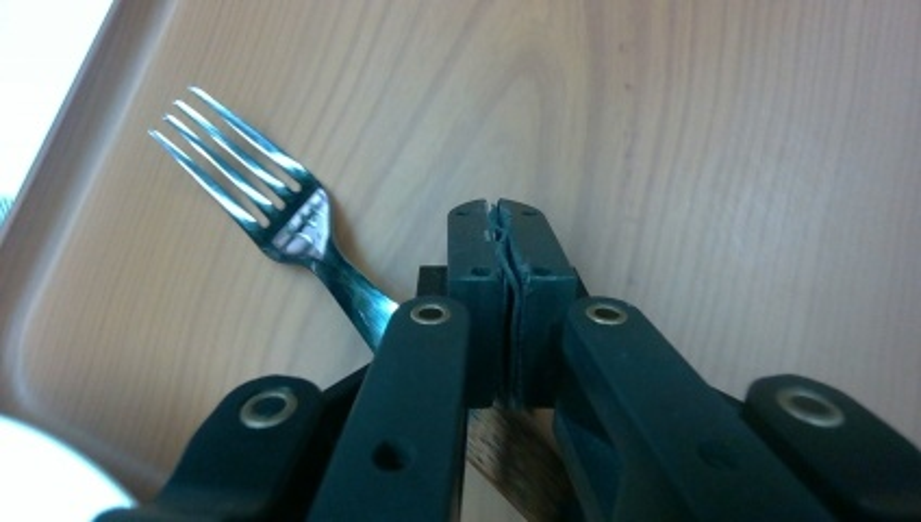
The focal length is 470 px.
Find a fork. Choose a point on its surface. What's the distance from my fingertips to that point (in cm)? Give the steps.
Where the fingertips would meet: at (502, 269), depth ≈ 11.2 cm
Fork: at (296, 240), depth ≈ 12.7 cm
Forward = object depth - fingertip depth = 12.7 - 11.2 = 1.5 cm
Right of the fingertips ≈ -5.4 cm
Down from the fingertips ≈ -0.8 cm
Total distance = sqrt(forward^2 + right^2 + down^2) = sqrt(1.5^2 + (-5.4)^2 + (-0.8)^2) = 5.7 cm
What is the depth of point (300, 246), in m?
0.126
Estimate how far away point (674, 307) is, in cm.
10.0
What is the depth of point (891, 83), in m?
0.101
